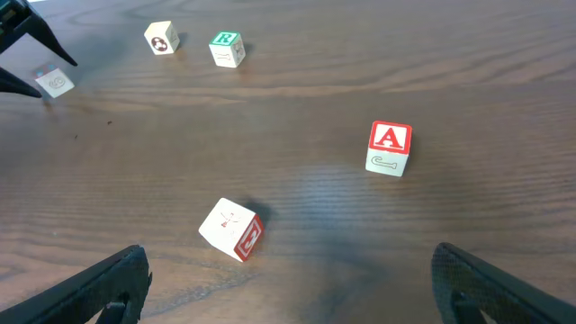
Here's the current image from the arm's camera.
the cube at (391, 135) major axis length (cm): 4.0
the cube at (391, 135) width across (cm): 2.8
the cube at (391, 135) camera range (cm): 22.5
